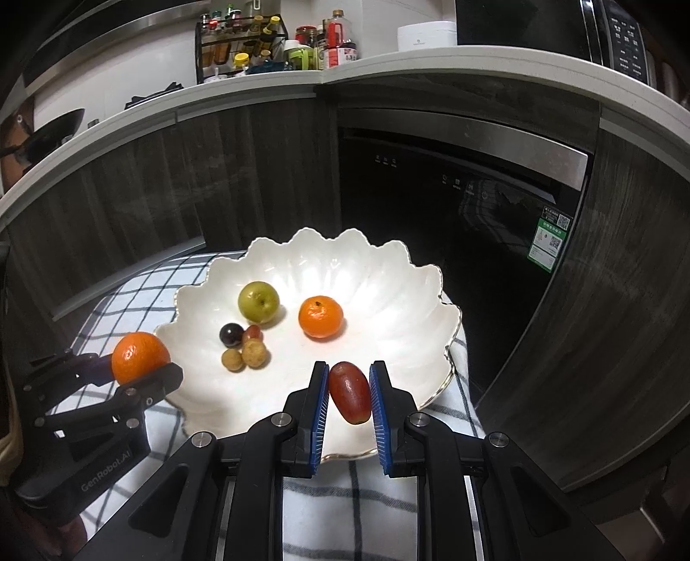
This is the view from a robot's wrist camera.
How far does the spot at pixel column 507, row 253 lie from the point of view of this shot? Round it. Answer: That's 14 inches.
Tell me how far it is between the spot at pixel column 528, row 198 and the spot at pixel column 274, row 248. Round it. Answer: Roughly 14 inches.
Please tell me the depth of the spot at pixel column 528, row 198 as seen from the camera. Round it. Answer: Maybe 11 inches.
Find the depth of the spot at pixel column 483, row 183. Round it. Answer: About 13 inches.
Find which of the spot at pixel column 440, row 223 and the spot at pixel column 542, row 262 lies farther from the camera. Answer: The spot at pixel column 440, row 223, I'd say.
